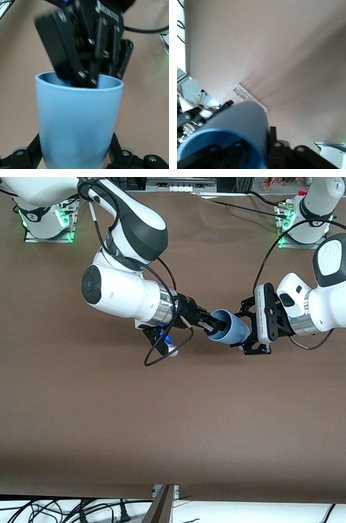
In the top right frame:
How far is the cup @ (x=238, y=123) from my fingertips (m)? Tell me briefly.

Approximately 0.051 m.

